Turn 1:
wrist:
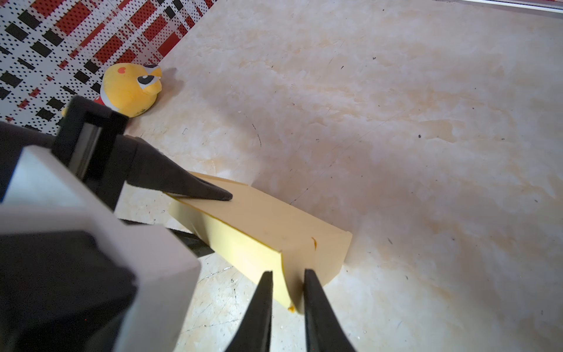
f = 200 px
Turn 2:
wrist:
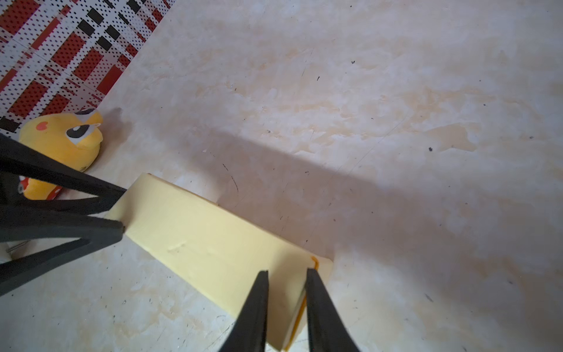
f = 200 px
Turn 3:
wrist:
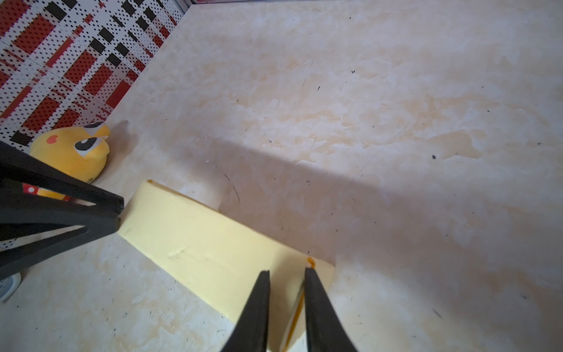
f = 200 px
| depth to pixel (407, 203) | 19 centimeters |
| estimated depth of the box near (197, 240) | 12 centimeters |
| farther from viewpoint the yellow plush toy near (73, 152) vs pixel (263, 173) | the yellow plush toy near (73, 152) |
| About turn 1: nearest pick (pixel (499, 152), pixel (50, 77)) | pixel (499, 152) |
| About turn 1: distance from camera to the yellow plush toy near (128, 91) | 37 centimeters |
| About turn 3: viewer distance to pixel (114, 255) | 28 centimeters |
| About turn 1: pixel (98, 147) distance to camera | 9 centimeters |
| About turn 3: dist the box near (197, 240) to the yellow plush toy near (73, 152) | 33 centimeters |
